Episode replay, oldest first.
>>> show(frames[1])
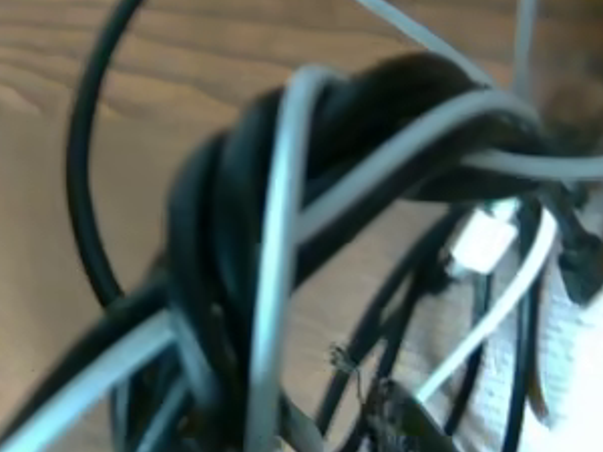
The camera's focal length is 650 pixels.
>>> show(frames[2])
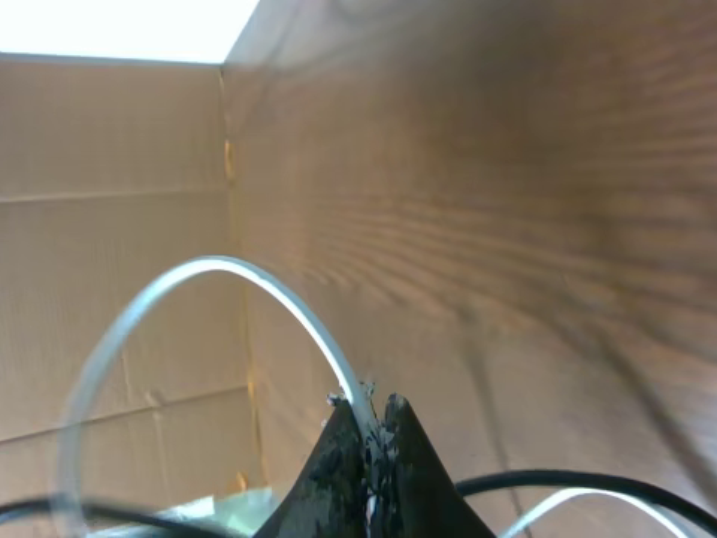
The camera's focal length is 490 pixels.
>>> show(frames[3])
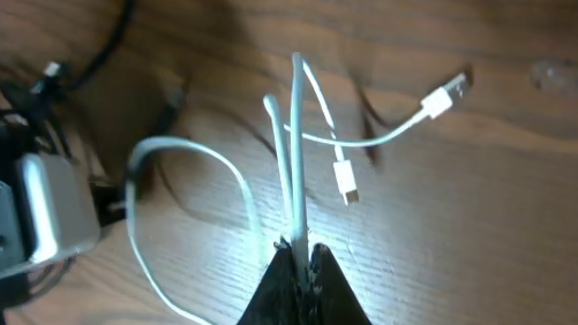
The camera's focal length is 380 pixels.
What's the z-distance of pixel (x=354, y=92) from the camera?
22.1 centimetres.
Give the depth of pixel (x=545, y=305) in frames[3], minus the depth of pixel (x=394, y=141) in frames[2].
-14.0 centimetres.
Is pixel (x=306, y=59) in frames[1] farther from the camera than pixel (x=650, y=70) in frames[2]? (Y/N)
Y.
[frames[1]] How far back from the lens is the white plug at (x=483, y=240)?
18.8 centimetres.
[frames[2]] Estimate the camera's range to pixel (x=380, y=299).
40.2 centimetres.
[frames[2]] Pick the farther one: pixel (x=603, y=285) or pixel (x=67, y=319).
Pixel (x=67, y=319).
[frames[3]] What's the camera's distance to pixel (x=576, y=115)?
18.8 centimetres.
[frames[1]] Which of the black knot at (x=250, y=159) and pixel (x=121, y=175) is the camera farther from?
Pixel (x=121, y=175).
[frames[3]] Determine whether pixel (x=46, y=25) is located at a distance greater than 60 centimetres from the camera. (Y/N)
N.
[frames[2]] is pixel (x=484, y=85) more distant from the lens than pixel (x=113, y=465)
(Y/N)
N.
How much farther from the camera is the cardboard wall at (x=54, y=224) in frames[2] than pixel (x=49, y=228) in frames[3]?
63.8 centimetres.
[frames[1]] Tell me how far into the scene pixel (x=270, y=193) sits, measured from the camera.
8.3 centimetres.
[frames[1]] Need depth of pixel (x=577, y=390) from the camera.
19.3 centimetres.
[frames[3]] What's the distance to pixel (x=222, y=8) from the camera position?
23.7 centimetres.
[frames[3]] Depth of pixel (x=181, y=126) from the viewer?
26.1 centimetres.
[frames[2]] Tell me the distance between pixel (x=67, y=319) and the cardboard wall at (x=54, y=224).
15.6 centimetres.
